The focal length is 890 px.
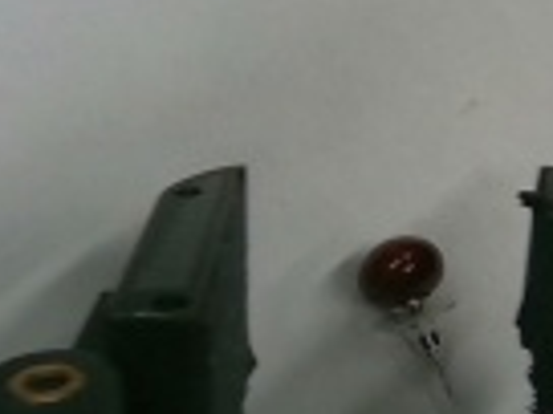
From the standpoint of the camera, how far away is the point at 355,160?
0.421ft

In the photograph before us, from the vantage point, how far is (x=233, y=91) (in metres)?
0.13

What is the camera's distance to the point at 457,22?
13.9 centimetres

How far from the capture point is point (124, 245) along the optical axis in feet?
0.40

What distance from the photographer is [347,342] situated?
0.386 ft

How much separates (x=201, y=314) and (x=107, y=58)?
0.07 metres

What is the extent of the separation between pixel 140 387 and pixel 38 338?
46 millimetres

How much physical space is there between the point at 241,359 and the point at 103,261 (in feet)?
0.11

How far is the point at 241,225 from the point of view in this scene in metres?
0.10

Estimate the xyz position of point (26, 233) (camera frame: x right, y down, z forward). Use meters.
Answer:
(-0.034, 0.004, 0.120)

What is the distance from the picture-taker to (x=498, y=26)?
14.0 cm

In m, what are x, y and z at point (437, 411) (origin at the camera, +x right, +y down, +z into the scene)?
(0.021, 0.027, 0.115)

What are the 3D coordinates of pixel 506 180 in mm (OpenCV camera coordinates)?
(34, -4, 129)

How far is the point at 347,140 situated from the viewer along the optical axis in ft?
0.42

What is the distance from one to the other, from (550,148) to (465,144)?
13 millimetres

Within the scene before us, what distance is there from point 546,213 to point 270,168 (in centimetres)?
4.7

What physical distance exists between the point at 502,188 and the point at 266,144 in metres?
0.04

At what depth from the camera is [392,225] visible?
12.5 cm
